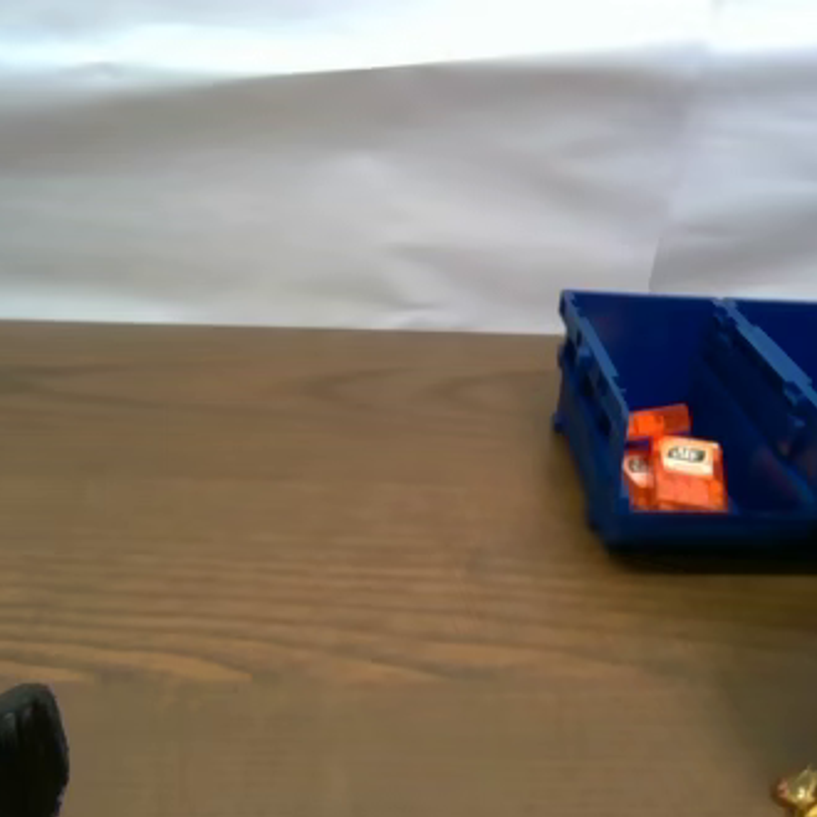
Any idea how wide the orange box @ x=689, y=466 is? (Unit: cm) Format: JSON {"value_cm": 3.4}
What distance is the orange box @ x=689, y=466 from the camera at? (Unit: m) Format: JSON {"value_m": 0.410}
